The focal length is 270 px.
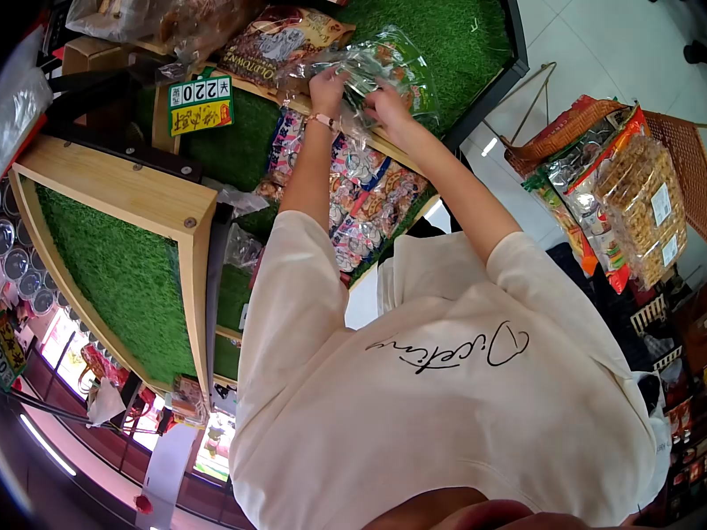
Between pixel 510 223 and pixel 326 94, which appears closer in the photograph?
pixel 510 223

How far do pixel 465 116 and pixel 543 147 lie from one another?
226 millimetres

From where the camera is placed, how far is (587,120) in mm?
364

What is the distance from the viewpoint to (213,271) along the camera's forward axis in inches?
12.14

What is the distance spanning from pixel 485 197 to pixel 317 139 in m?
0.241

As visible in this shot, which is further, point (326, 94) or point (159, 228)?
point (326, 94)

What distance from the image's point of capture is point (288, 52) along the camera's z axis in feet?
1.297

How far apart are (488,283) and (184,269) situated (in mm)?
334

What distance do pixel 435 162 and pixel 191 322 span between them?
1.295 ft

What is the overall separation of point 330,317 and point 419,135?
26.6 centimetres

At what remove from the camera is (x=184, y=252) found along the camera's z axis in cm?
21.0

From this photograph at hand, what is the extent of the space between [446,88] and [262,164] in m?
0.460

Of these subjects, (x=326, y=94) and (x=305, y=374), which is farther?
(x=326, y=94)

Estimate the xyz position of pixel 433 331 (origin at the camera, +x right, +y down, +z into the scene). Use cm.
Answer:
(7.8, 6.6, 25.1)

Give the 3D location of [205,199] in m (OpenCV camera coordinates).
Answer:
(-0.137, -0.059, 0.217)

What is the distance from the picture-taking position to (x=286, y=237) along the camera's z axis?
0.298 m

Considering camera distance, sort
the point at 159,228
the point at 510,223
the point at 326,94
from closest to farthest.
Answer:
the point at 159,228, the point at 510,223, the point at 326,94

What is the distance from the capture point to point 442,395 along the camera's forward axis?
0.201m

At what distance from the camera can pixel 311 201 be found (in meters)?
0.338

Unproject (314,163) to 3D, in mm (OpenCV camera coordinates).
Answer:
(-55, -138, 348)

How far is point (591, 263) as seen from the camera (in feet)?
2.039

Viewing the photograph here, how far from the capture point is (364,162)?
54.1 cm

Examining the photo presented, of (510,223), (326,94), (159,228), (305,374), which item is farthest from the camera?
(326,94)
